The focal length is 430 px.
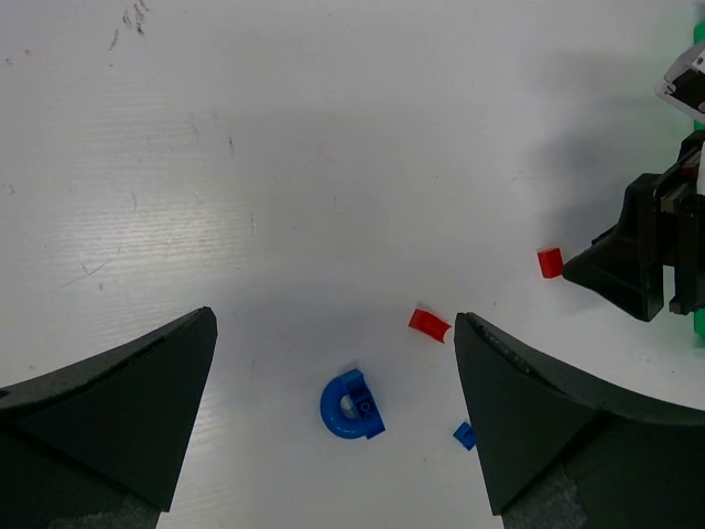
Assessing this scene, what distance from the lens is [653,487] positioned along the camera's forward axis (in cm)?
5.6

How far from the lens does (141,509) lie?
0.328 ft

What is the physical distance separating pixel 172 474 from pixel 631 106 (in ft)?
1.591

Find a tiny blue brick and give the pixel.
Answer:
[464,435]

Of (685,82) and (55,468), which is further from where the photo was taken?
(685,82)

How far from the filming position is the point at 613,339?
40.7cm

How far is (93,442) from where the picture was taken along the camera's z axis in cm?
8.1

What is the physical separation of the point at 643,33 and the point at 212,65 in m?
0.409

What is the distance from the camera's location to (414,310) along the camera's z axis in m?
0.351

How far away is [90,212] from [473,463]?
355 mm

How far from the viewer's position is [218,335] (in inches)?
12.20

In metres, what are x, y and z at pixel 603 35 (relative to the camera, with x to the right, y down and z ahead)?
(0.238, -0.219, 0.402)

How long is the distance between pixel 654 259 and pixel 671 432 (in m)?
0.268

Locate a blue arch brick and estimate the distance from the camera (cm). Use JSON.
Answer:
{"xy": [353, 406], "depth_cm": 32.1}

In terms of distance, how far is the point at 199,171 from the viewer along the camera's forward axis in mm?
306

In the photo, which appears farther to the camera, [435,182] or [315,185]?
[435,182]

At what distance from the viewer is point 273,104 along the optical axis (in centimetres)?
32.0

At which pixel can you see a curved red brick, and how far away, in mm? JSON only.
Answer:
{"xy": [430, 323], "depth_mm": 344}

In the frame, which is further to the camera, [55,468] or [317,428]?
[317,428]

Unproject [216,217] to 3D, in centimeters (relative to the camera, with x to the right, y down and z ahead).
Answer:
(-9.7, -3.6, 30.9)
